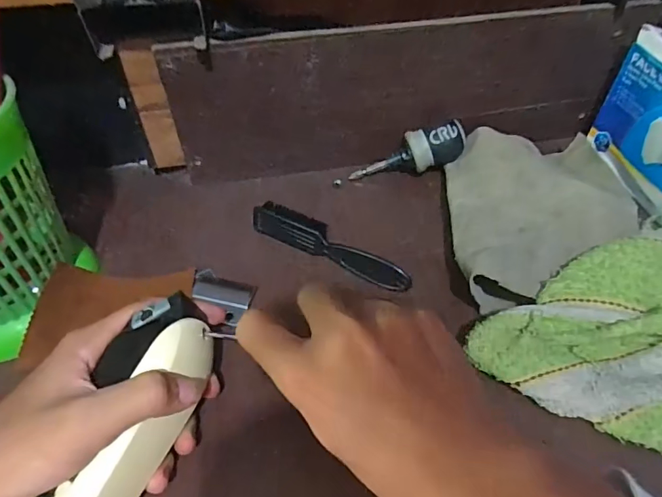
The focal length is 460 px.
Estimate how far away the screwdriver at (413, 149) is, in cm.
42.0
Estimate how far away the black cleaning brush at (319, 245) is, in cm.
36.1
